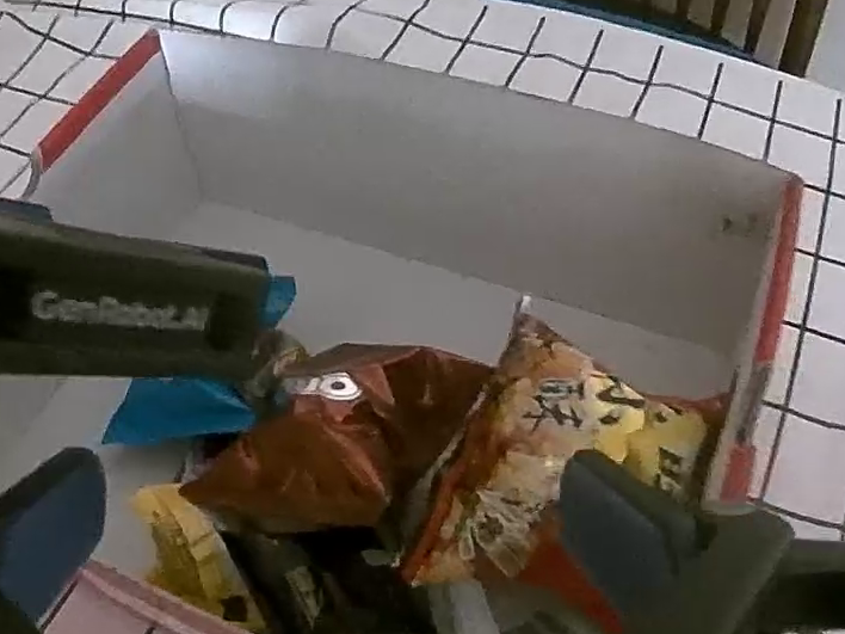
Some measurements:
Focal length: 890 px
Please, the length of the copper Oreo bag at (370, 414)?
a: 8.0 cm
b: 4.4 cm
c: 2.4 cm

a

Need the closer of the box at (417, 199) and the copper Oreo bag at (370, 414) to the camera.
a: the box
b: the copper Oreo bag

b

